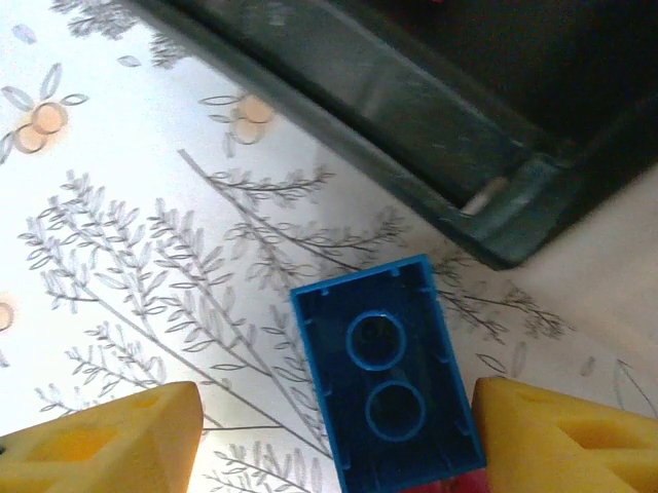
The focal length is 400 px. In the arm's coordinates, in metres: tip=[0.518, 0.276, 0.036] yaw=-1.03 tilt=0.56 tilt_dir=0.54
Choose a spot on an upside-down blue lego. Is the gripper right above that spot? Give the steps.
Upside-down blue lego: pixel (386, 385)
Spot straight below the gripper: (337, 399)
Offset right in the picture ≈ 0.011 m
Offset up in the picture ≈ 0.004 m
Picture right, in the arm's axes = (cos(yaw), sin(yaw)) = (cos(-1.03), sin(-1.03)) = (0.515, -0.857)
Picture up, in the arm's axes = (-sin(yaw), cos(yaw)) = (0.857, 0.515)
Move = offset right × picture right + offset up × picture up = 0.011 × (0.515, -0.857) + 0.004 × (0.857, 0.515) = (0.009, -0.007) m
Goal = tip + move = (0.518, 0.276) + (0.009, -0.007) = (0.527, 0.269) m
Distance to move = √(0.009² + (-0.007)²) = 0.011 m
Lined up (within 0.02 m)? 0.011 < 0.02, so yes
